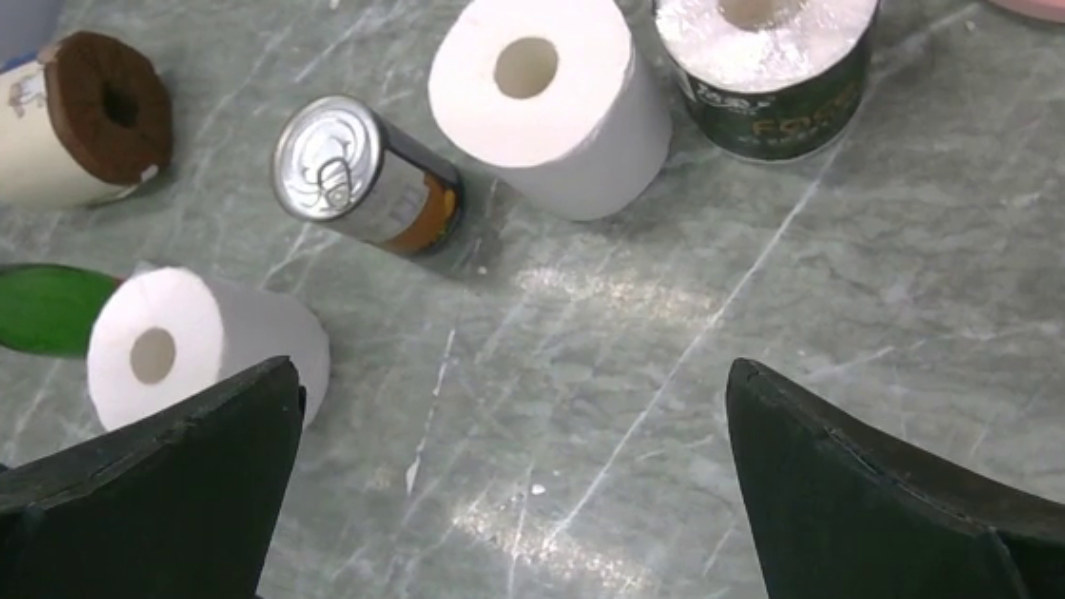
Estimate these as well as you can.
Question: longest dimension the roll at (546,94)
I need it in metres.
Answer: I make the roll at (546,94) about 0.143 m.

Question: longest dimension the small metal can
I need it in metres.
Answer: I make the small metal can about 0.119 m.

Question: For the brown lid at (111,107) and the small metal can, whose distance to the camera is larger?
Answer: The brown lid is deeper.

